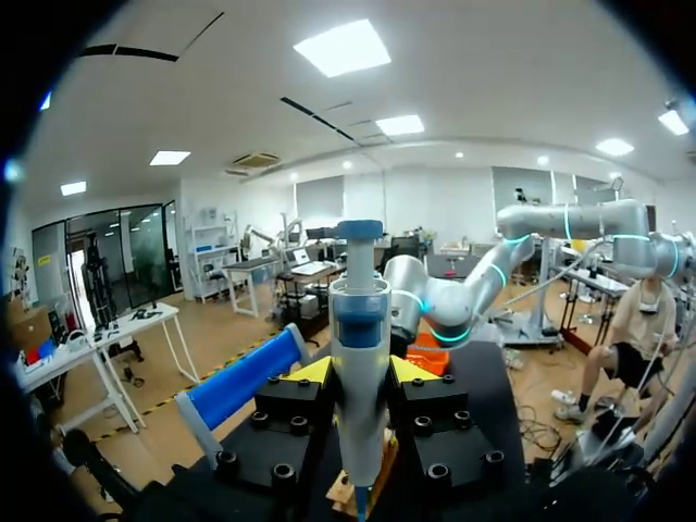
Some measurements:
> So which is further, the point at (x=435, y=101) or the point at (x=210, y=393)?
the point at (x=435, y=101)
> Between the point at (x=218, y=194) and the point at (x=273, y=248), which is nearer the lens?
the point at (x=273, y=248)
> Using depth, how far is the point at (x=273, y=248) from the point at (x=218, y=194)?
9.3 feet
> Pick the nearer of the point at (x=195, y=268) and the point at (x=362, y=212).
the point at (x=195, y=268)
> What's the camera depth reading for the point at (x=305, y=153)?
12.7 feet
